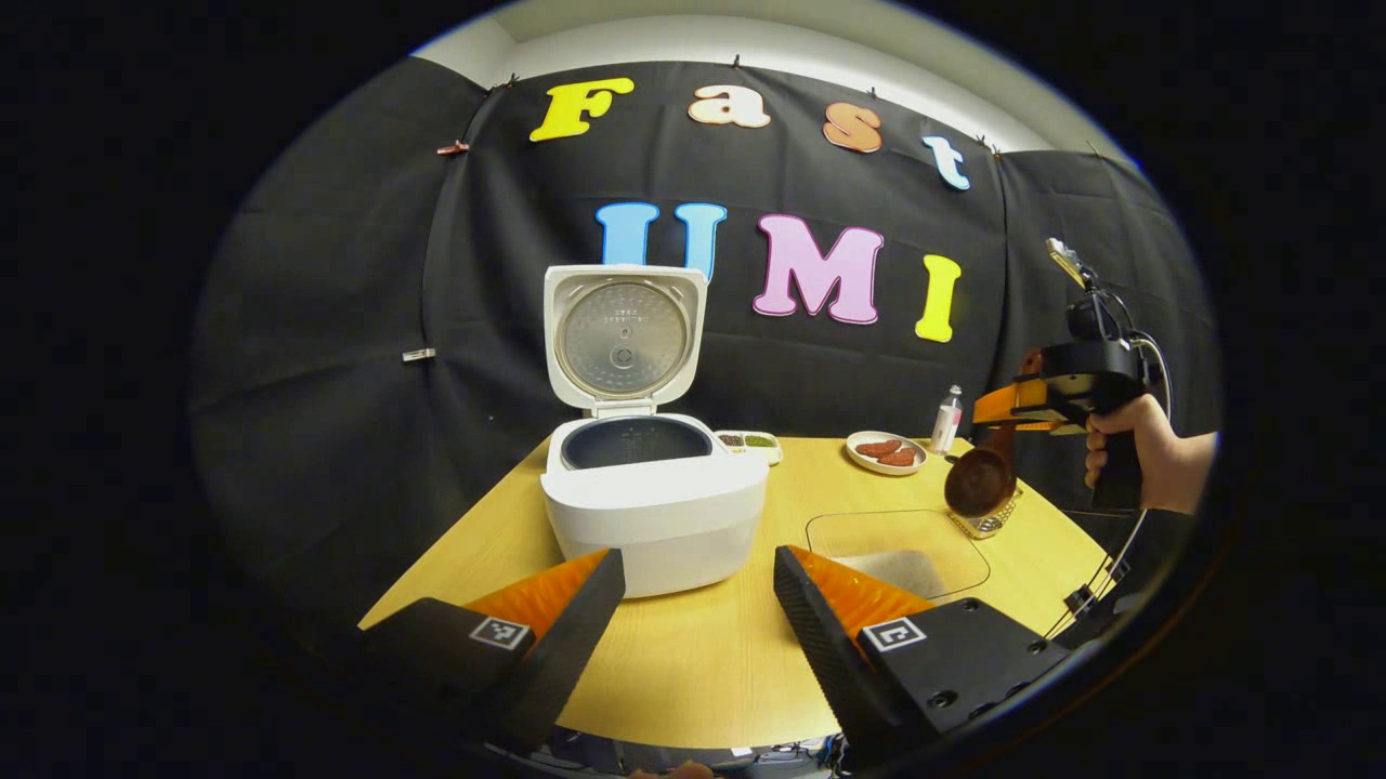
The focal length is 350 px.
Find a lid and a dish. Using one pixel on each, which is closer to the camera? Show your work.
Lid: pixel (623, 309), depth: about 48.6 cm
Dish: pixel (868, 436), depth: about 80.8 cm
Depths: 48.6 < 80.8
Answer: lid
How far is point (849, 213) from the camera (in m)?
0.739
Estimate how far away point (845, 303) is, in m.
0.817
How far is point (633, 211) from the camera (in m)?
0.759
